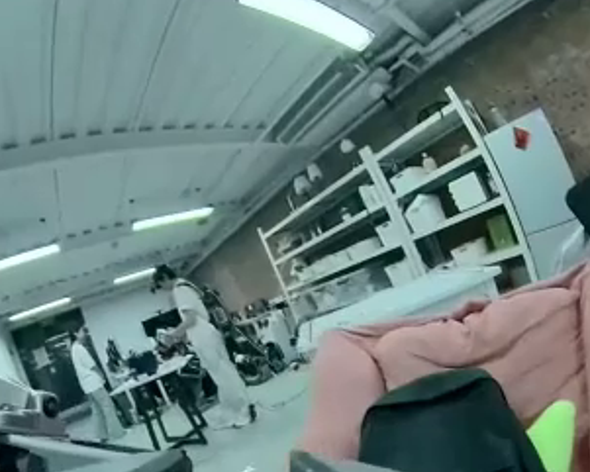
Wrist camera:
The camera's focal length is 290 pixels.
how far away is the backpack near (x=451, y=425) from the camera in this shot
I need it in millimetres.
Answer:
That's 299 millimetres.
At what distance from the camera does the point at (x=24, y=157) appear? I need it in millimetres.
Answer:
Around 1920 millimetres.
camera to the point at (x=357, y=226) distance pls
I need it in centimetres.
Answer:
Roughly 362.0 centimetres.
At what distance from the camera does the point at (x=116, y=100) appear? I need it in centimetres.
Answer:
222.4 centimetres or so.
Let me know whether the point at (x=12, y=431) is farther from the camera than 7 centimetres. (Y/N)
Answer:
Y
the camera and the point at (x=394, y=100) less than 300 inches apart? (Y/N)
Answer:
Y
